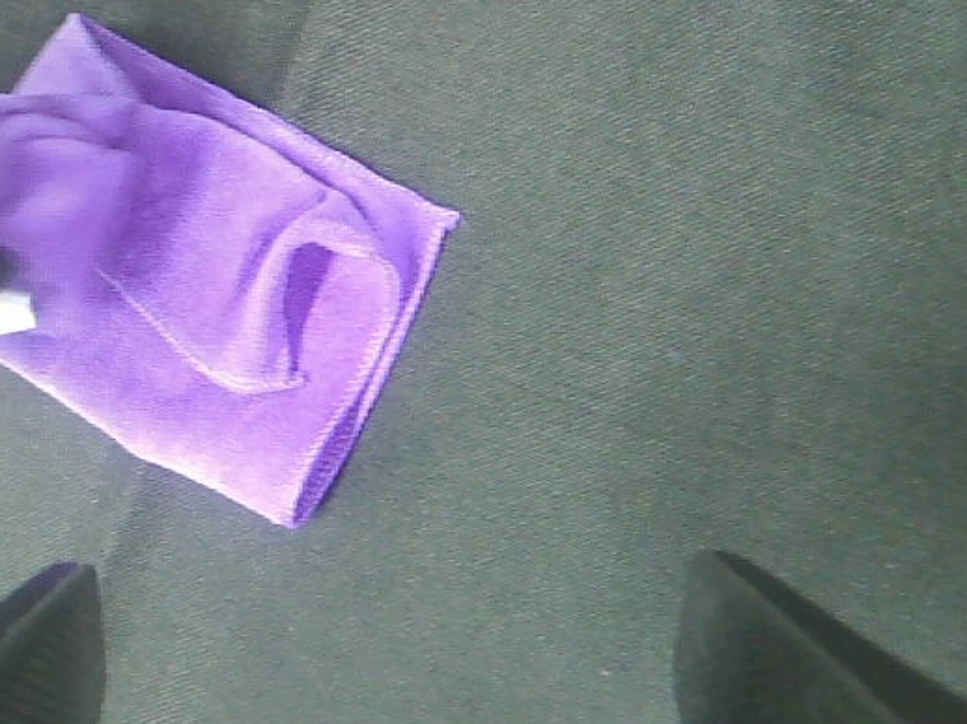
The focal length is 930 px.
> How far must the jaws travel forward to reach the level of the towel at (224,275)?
Roughly 23.0cm.
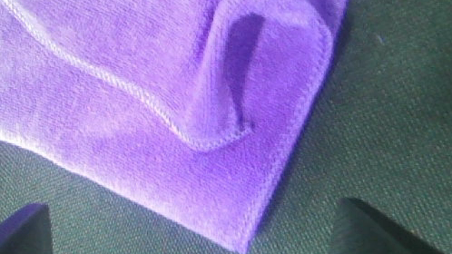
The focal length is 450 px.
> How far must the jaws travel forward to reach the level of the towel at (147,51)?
Roughly 9.9cm.
